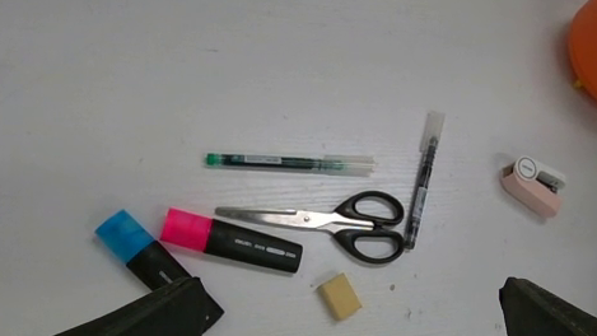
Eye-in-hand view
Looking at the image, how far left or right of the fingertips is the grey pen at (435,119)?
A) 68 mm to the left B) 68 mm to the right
B
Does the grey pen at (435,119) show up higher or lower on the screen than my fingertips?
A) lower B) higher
B
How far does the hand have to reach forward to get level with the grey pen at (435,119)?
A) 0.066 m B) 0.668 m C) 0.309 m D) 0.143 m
C
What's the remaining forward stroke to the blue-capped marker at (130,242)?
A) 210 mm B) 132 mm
B
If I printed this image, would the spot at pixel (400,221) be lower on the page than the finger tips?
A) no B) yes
A
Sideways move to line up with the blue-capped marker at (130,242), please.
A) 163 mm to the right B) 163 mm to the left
B
